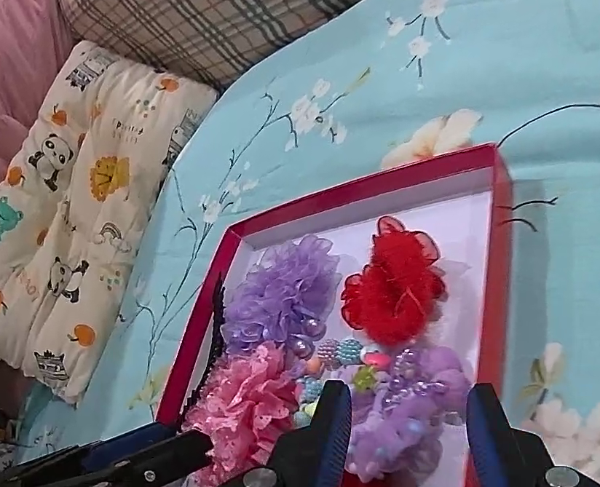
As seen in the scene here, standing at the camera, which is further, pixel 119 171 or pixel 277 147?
pixel 119 171

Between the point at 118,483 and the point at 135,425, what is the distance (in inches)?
7.58

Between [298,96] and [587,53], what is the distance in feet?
0.810

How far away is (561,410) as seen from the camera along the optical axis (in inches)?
5.37

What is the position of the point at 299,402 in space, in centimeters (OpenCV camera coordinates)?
(-0.2, 7.6, 20.6)

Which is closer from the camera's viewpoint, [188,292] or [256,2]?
[188,292]

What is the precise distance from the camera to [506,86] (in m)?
0.238

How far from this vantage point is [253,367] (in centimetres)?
22.2

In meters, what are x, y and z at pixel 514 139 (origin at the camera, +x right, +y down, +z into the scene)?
(0.115, -0.060, 0.222)

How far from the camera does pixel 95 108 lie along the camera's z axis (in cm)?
54.3

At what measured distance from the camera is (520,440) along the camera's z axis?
81mm

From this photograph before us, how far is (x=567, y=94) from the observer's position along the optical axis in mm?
207

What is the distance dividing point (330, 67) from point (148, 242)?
0.277 m

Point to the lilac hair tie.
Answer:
(400, 419)

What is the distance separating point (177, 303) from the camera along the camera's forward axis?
38.5 cm

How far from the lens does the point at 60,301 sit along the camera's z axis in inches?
18.62

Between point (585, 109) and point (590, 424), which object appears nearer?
point (590, 424)

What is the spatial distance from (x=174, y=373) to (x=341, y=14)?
34.9 centimetres
